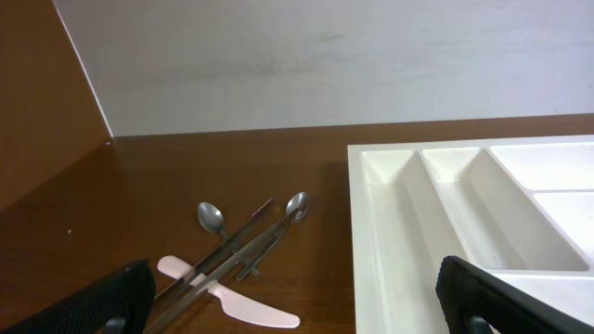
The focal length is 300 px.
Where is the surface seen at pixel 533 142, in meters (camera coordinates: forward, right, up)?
(0.380, 0.298, 0.032)

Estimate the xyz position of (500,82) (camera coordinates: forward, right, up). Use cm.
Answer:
(52.8, 35.7, 15.2)

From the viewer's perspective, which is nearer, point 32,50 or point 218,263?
point 218,263

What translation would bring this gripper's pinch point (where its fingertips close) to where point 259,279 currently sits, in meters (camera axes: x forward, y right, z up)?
(0.205, -0.038, -0.078)

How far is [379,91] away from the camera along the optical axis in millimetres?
561

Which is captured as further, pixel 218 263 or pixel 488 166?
pixel 488 166

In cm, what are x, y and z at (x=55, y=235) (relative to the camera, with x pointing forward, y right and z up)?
(39.7, -32.4, -9.0)

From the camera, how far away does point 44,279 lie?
33.0 centimetres

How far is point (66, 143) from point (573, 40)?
2.995 ft

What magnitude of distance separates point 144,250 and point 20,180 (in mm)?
323

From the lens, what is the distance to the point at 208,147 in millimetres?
584

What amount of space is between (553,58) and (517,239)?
1.268 ft

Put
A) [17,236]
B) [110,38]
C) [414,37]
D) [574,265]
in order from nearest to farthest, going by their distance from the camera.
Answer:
[574,265] → [17,236] → [414,37] → [110,38]

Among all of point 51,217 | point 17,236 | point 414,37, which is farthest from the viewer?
point 414,37

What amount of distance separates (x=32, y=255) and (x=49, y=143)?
267mm

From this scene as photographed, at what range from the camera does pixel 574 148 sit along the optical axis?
37.3cm

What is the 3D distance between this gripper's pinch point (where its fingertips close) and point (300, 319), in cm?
19.1

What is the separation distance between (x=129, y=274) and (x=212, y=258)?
10.22 inches

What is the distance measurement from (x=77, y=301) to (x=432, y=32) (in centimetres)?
57.7

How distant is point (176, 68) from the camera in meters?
0.59

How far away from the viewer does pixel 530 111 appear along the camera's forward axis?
54.6cm

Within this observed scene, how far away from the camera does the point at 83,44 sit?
1.942 ft

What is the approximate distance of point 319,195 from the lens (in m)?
0.41

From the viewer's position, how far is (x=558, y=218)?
304 millimetres

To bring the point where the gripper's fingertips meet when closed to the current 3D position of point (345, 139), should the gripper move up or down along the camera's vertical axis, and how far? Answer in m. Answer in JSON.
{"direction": "up", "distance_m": 0.085}

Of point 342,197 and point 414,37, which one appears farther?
point 414,37

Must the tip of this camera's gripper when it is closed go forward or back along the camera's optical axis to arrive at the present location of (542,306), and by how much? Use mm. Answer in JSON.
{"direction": "back", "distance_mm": 33}
